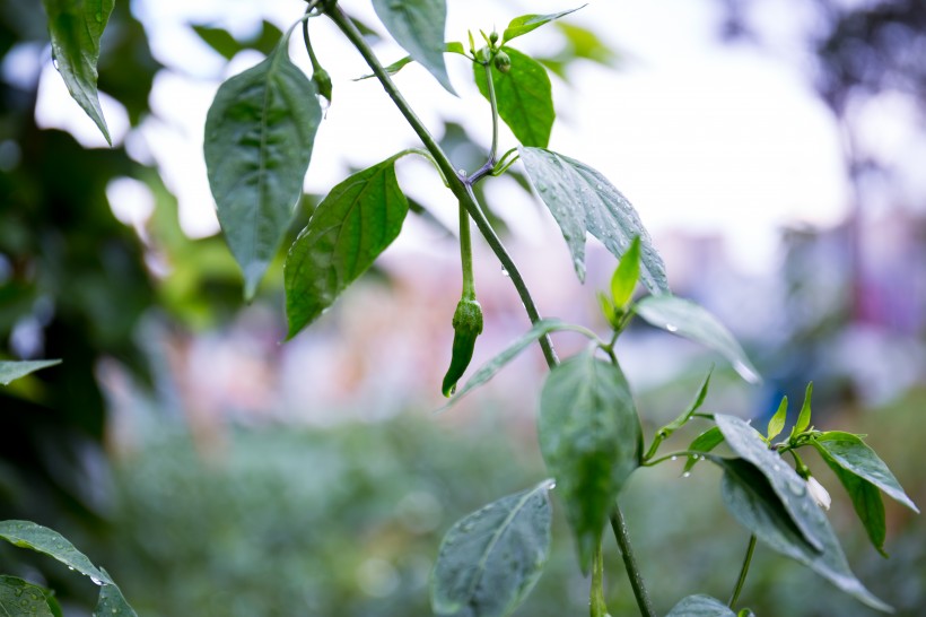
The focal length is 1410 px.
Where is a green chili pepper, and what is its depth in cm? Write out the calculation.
Position in the image: (463, 341)
Edges: (448, 396), (473, 298)
Span in the image = √((473 − 448)² + (396 − 298)²) = 101 px
True span ≈ 2.7 cm
Distance = focal length × true span / span in the image = 1410 × 2.7 / 101 = 37.7 cm
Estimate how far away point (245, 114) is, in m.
0.33
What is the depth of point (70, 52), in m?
0.34
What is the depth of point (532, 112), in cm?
42.0
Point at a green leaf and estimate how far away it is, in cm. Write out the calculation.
Position in the image: (261, 156)
Edges: (245, 296), (284, 36)
Span in the image = √((284 − 245)² + (296 − 36)²) = 263 px
True span ≈ 6.1 cm
Distance = focal length × true span / span in the image = 1410 × 6.1 / 263 = 32.7 cm
